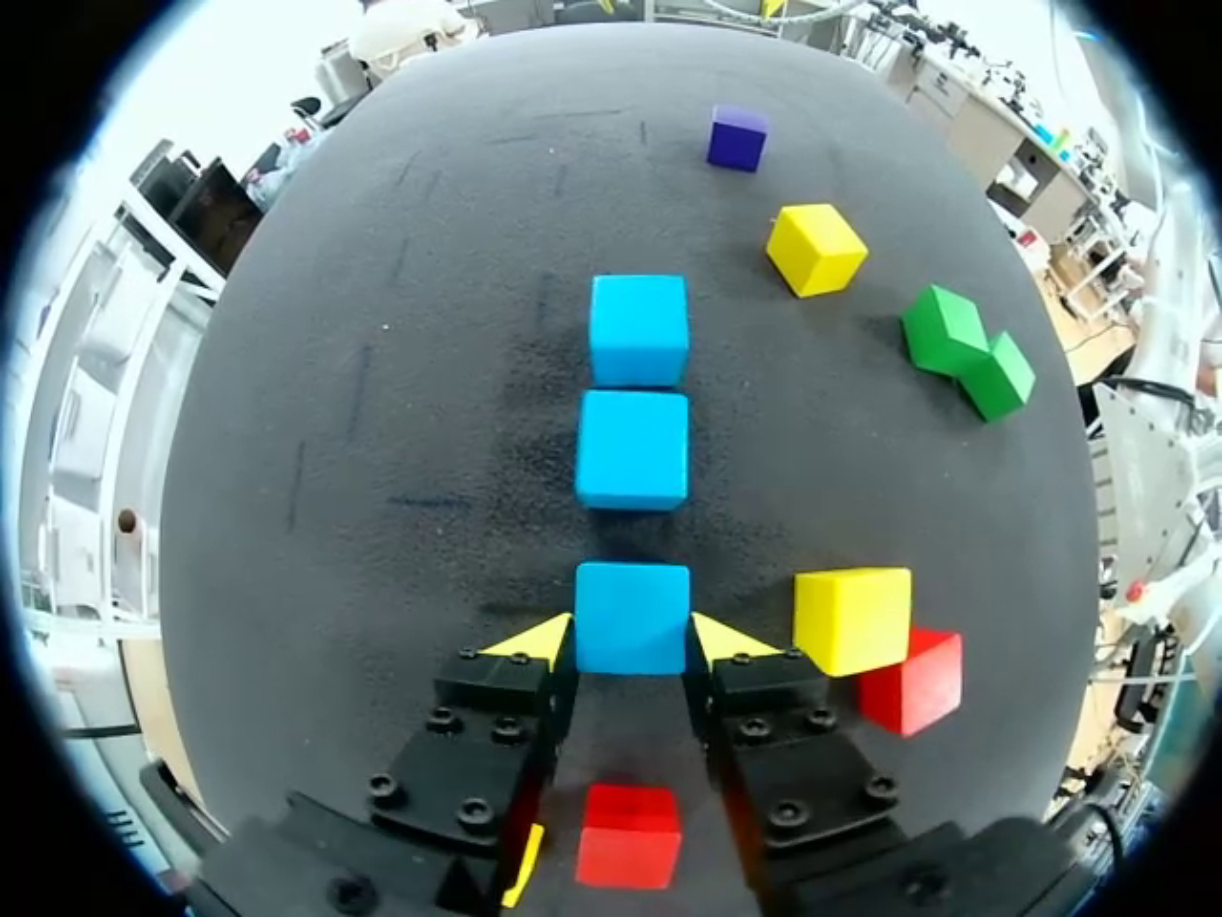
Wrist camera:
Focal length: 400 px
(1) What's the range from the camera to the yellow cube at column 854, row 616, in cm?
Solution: 10.0 cm
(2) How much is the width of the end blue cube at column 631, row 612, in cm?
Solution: 3.0 cm
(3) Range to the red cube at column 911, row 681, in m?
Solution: 0.094 m
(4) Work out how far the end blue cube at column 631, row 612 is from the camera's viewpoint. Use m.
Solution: 0.101 m
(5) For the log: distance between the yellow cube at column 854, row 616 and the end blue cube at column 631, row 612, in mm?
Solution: 66 mm
